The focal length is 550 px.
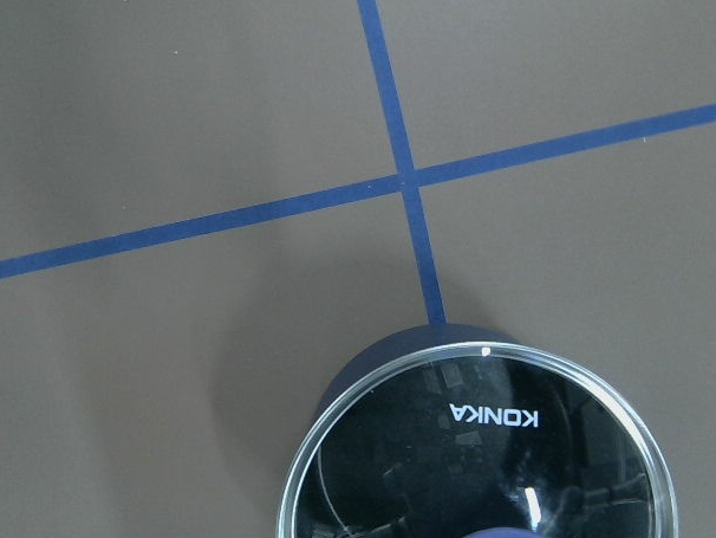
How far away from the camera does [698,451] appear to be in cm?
33.2

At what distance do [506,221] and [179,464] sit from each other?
0.24 meters

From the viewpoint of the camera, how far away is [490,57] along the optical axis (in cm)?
31.3

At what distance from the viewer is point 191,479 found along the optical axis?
0.33 meters

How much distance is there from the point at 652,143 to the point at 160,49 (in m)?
0.29

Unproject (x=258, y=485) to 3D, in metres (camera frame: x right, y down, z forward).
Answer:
(-0.060, 0.131, 0.332)

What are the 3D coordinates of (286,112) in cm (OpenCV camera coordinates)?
(-4.1, -8.9, 31.4)

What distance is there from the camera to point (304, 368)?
326 millimetres

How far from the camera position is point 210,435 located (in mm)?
329

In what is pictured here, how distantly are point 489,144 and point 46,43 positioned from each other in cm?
25.9

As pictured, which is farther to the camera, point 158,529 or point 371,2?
point 158,529

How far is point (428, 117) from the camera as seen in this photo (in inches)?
12.41

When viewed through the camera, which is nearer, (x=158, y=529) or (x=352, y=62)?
(x=352, y=62)

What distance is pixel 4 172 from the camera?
1.036 ft

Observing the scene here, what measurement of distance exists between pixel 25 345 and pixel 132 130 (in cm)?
14.3

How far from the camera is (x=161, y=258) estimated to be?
32.1 centimetres

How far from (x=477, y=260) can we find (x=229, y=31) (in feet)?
0.63

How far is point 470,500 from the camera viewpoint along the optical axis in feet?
0.82

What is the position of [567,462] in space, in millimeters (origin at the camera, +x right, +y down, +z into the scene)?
(95, 88, 249)

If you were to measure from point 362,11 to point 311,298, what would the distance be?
6.55 inches
